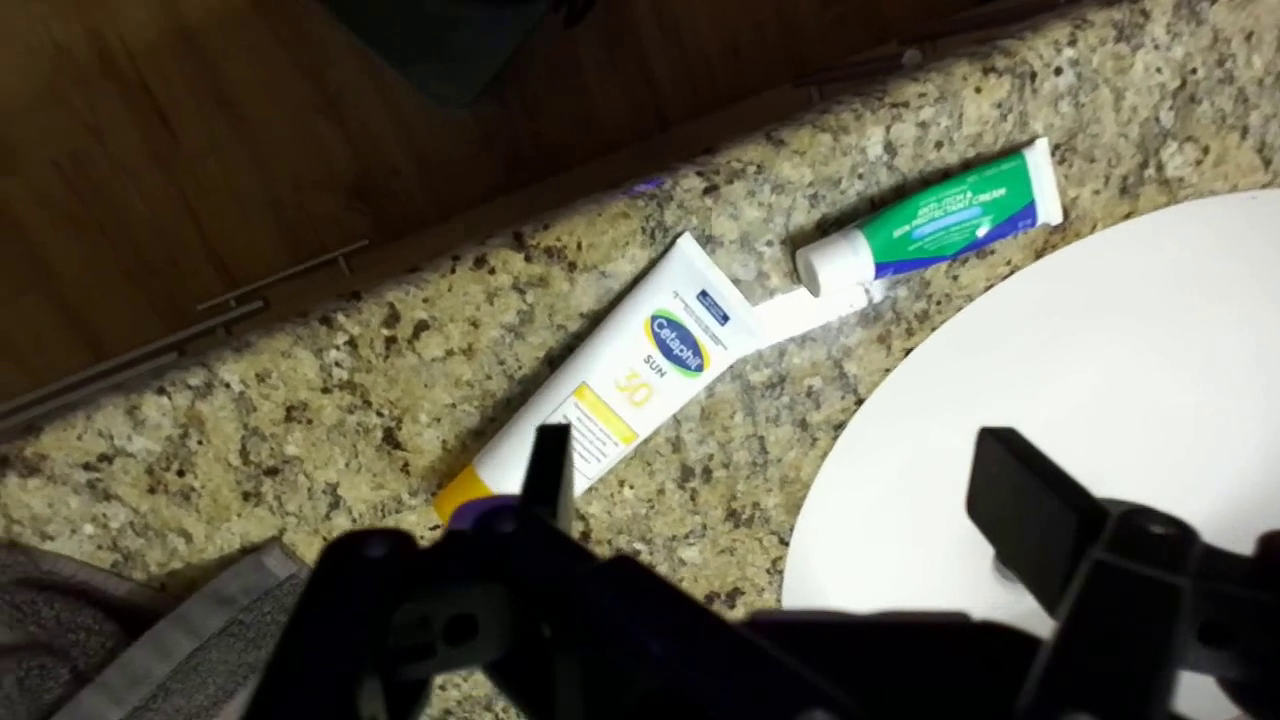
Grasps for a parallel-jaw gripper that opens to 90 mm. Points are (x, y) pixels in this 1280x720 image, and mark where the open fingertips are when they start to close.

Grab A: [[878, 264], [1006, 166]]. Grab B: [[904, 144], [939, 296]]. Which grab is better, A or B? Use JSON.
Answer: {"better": "B", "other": "too_narrow"}

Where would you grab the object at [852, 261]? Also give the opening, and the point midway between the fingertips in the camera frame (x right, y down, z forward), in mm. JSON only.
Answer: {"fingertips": [[911, 161], [935, 279]], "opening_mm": 53, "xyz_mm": [122, -61, 315]}

